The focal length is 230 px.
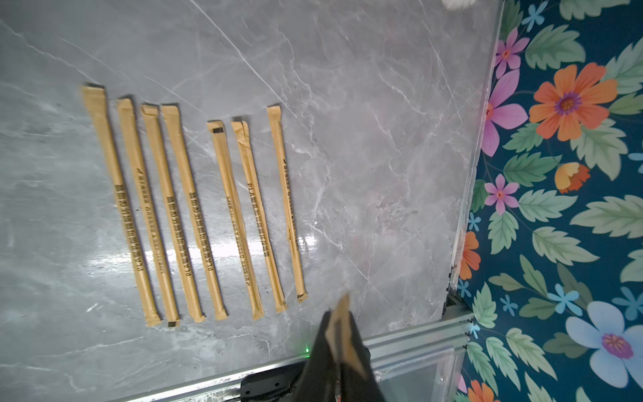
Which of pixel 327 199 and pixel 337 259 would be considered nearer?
pixel 327 199

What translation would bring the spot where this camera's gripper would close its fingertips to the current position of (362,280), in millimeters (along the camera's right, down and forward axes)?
(47, 70, 248)

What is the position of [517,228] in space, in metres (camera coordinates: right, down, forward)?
(0.291, 0.048, 0.354)

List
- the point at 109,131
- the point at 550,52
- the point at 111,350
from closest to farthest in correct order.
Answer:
the point at 109,131
the point at 111,350
the point at 550,52

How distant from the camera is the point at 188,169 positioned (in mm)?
239

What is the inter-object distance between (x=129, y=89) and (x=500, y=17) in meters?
0.459

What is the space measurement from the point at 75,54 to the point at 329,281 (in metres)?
0.344

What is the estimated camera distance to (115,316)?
25.5cm

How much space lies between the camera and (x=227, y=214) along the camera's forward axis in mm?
264

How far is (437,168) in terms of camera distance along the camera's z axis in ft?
1.102

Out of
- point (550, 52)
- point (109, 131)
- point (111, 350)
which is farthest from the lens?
point (550, 52)

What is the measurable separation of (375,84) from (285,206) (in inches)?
7.05

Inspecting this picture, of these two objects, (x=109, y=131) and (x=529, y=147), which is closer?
(x=109, y=131)

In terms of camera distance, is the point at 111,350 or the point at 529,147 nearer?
the point at 111,350

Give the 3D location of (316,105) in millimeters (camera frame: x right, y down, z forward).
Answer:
(-17, -98, 264)

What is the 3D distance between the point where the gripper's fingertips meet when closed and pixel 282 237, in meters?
0.205

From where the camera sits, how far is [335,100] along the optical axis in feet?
0.881

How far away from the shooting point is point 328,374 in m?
0.075

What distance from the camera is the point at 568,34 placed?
284 millimetres

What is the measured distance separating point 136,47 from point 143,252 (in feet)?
0.628

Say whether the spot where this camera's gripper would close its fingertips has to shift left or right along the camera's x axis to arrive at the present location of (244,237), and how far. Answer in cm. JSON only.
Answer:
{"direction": "left", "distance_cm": 10.7}

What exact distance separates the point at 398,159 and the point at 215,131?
0.229 meters

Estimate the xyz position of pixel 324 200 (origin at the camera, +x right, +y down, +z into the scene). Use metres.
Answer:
(-0.009, 0.006, 0.295)

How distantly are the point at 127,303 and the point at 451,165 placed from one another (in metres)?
0.452

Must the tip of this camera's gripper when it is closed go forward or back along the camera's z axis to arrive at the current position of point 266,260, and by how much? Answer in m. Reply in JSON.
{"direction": "forward", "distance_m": 0.193}

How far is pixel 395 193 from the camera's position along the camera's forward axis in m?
0.324

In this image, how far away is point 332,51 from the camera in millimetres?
255
